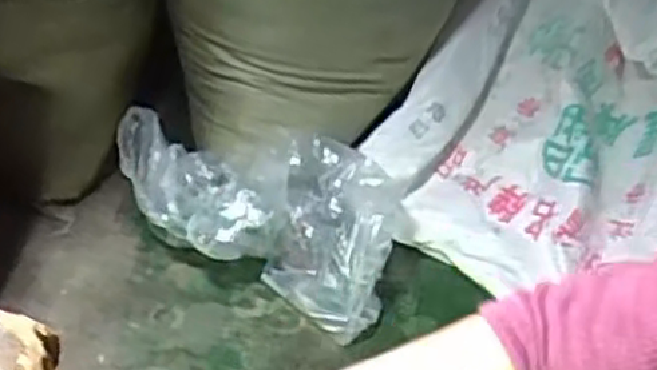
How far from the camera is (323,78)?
1.558 m

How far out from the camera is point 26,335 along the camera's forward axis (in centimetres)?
56.3

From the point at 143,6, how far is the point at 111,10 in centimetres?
5.7

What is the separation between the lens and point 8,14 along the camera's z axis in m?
1.424

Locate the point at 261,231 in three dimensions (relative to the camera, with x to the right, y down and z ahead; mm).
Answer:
(-98, 68, 1358)

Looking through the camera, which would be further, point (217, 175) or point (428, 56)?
point (428, 56)

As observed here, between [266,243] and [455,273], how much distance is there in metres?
0.322

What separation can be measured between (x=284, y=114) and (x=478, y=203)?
35.3 centimetres

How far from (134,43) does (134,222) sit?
0.996ft

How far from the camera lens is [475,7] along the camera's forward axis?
163.0cm

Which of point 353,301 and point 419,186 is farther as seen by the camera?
point 419,186

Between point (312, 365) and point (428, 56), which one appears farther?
point (428, 56)

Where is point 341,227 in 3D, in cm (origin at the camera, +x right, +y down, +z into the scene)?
(1.9, 6.6, 144.9)

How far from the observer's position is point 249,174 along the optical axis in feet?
4.732

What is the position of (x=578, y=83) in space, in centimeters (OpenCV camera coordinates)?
(41.3, -16.8, 163.4)

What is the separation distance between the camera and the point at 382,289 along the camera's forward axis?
4.760 ft

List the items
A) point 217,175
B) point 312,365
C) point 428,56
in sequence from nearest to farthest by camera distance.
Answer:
point 312,365, point 217,175, point 428,56

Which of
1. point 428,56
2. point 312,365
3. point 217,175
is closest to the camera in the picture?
point 312,365

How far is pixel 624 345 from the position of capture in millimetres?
307

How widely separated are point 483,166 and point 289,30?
0.417 meters

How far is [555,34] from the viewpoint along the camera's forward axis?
165.4 centimetres

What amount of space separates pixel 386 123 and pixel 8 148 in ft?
2.083

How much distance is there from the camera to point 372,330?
4.499 feet
